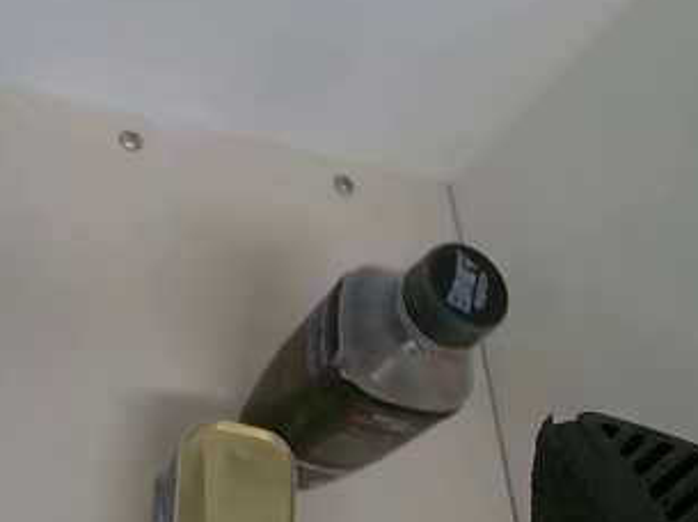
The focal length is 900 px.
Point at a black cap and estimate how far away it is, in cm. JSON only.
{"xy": [456, 296], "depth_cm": 34.4}
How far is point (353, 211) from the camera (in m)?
0.57
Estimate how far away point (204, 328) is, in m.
0.49
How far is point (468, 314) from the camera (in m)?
0.34
